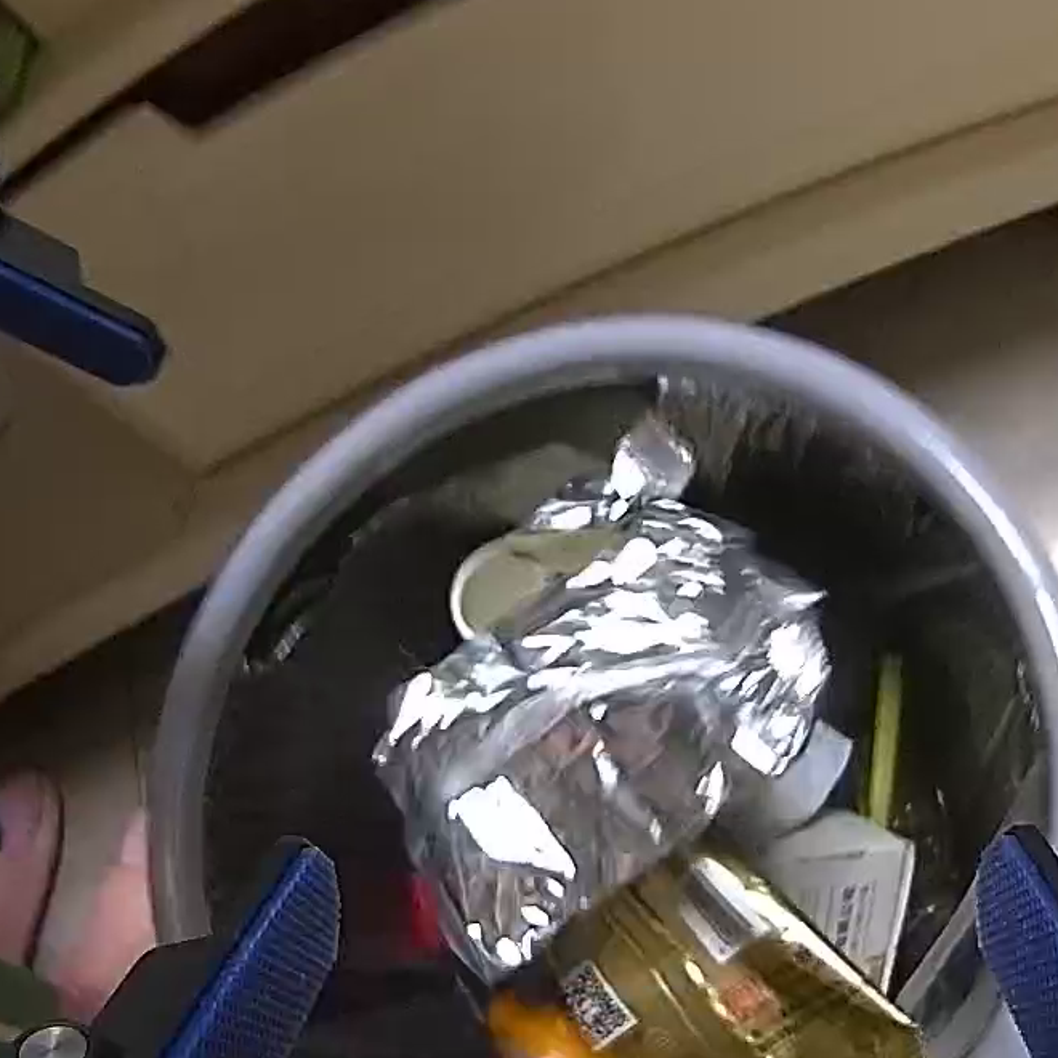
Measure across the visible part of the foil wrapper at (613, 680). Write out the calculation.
Real size ≈ 11.3 cm
Edges: (411, 853), (760, 556)
Size in the image = √((760 - 411)² + (853 - 556)²) = 458 px
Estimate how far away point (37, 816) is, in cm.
54.1
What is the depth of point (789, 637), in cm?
21.8
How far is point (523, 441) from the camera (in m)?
0.274
